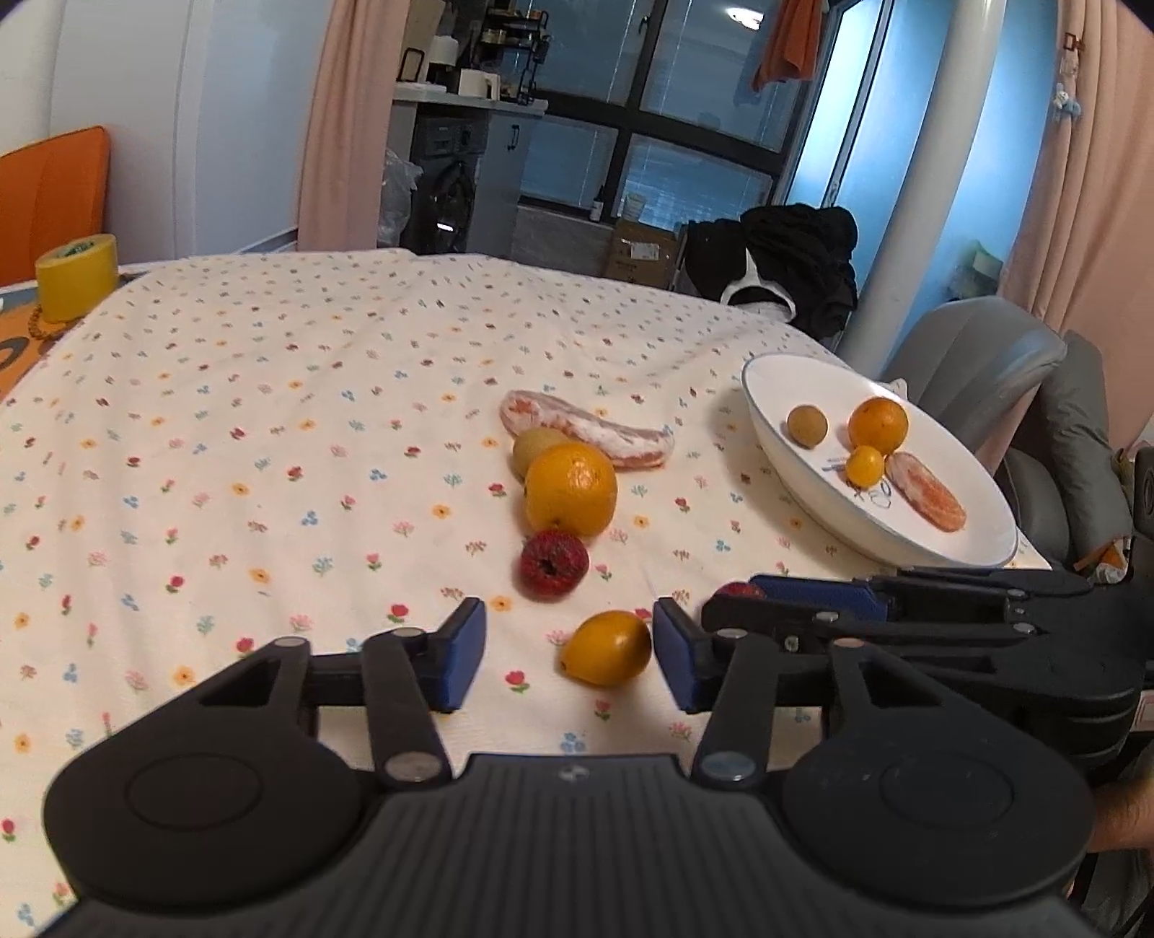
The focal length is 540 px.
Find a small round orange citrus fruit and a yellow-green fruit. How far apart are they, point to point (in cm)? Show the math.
Small round orange citrus fruit: pixel (879, 421), depth ≈ 31.1 cm
Yellow-green fruit: pixel (606, 653), depth ≈ 15.9 cm
Difference across the image ≈ 21.3 cm
Depth difference = 31.1 - 15.9 = 15.2 cm
Distance = √(difference across the image² + depth difference²) = √(21.3² + 15.2²) = 26.2 cm
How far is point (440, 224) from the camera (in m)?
1.640
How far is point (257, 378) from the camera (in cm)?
25.1
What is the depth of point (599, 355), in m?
0.362
